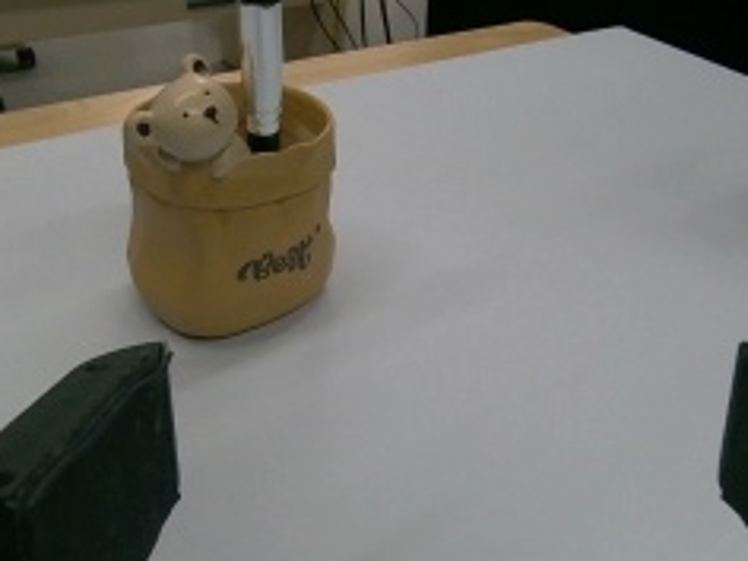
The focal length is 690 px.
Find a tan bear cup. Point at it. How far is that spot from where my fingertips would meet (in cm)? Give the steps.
Where the fingertips would meet: pixel (436, 384), depth ≈ 11.4 cm
Tan bear cup: pixel (229, 251), depth ≈ 25.2 cm
Forward = object depth - fingertip depth = 25.2 - 11.4 = 13.8 cm
Right of the fingertips ≈ -6.4 cm
Down from the fingertips ≈ -3.9 cm
Distance = √(forward² + right² + down²) = √(13.8² + (-6.4)² + (-3.9)²) = 15.7 cm
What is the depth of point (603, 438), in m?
0.26
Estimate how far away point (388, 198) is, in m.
0.38
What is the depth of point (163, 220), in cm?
24.9
